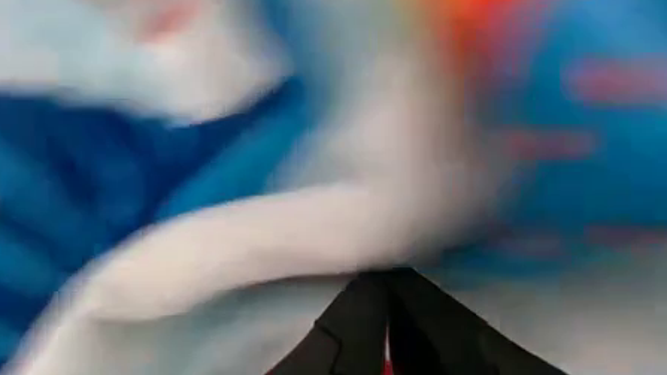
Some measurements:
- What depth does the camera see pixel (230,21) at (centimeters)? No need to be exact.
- ~13 cm
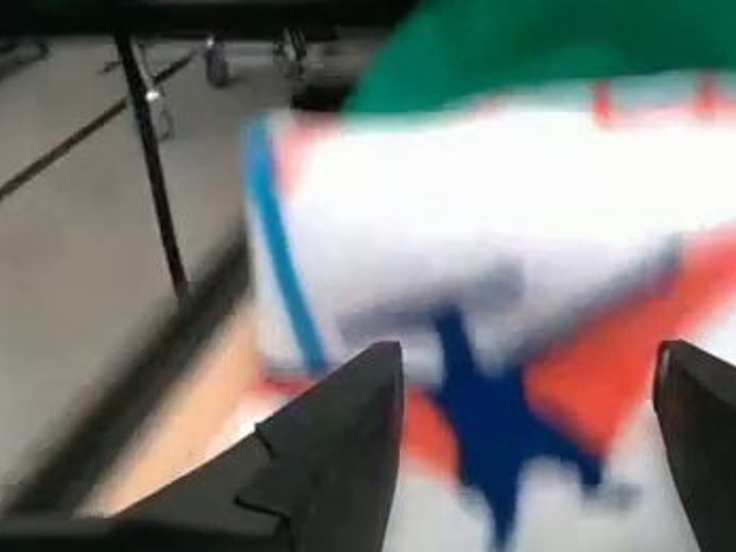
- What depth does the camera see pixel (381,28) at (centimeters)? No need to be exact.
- ~28 cm
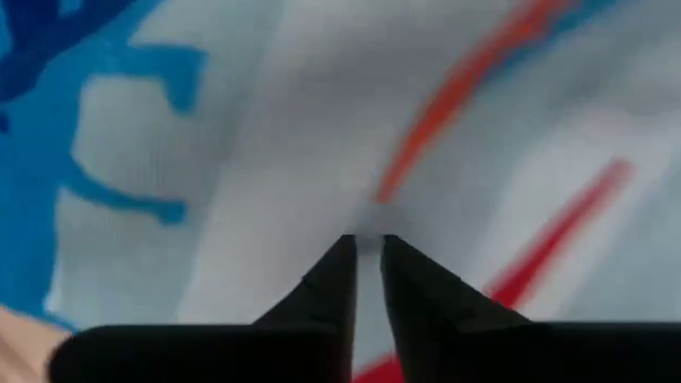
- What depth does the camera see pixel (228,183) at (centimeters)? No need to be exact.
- ~12 cm
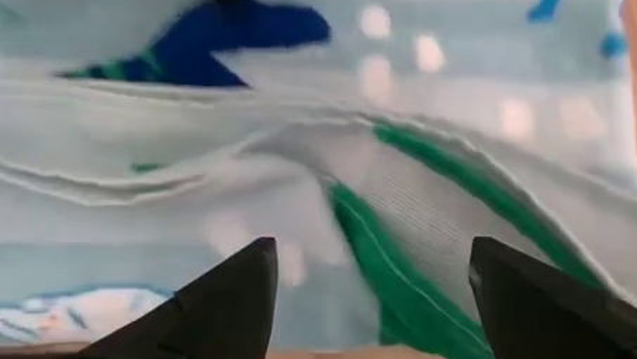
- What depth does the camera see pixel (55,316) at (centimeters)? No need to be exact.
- ~19 cm
